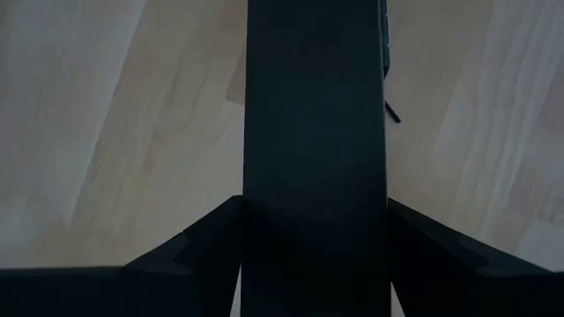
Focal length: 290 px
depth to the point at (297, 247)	0.095m
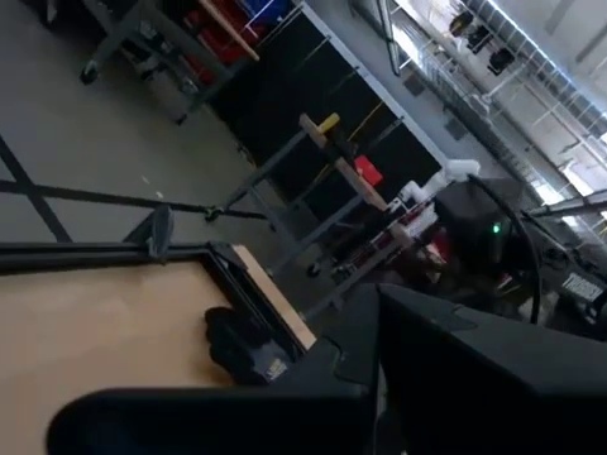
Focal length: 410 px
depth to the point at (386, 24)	4.721m
